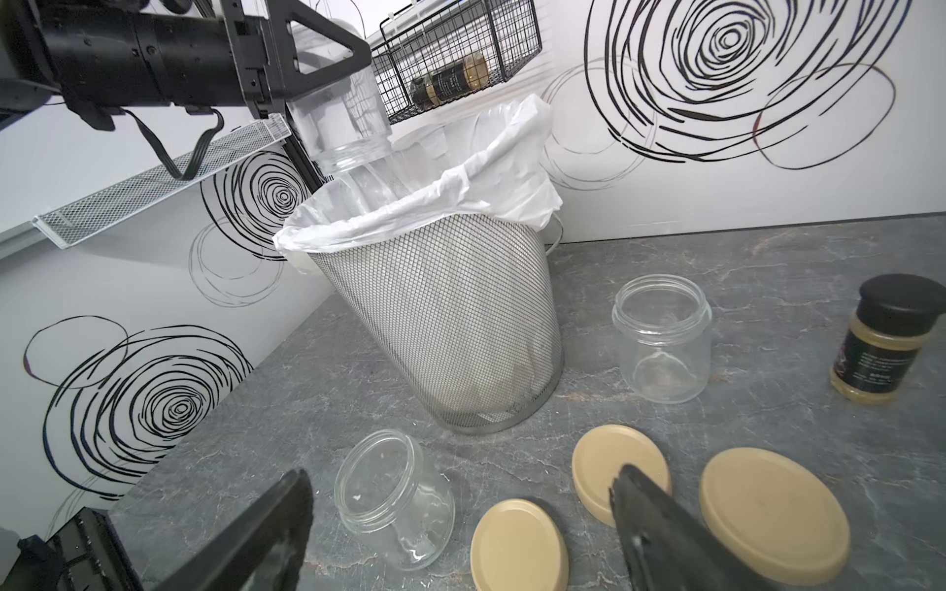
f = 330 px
### My camera shows the white bag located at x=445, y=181; should I move up or down in this frame to point straight at it?
Up

### Is the gripper going to be short of the white bag even after moving 0.086 m in the direction it points? Yes or no?
Yes

### Relative to the gripper, how far over to the left or right is the white bag?
0.015 m left

